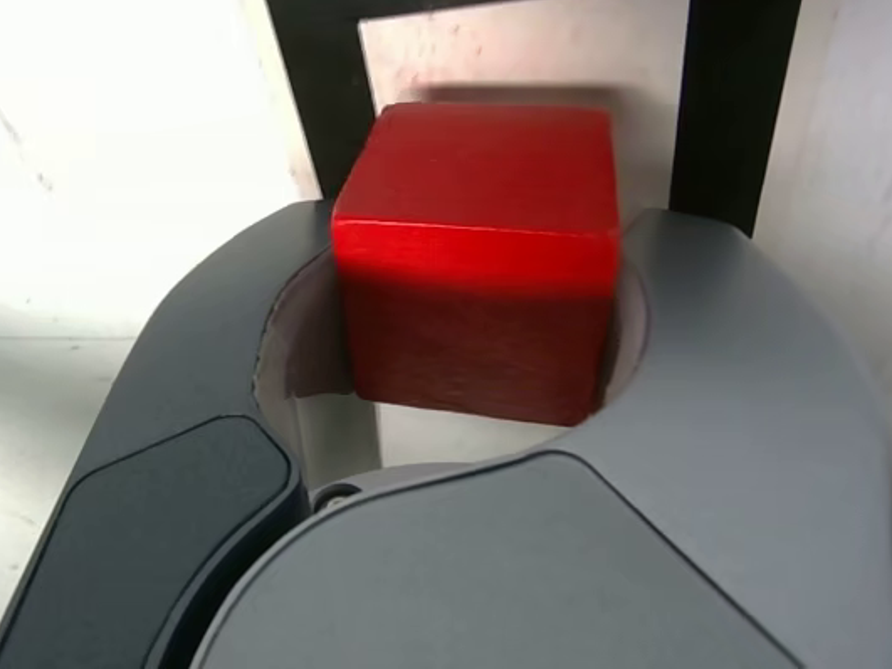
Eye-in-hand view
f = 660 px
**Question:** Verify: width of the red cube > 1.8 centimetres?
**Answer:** yes

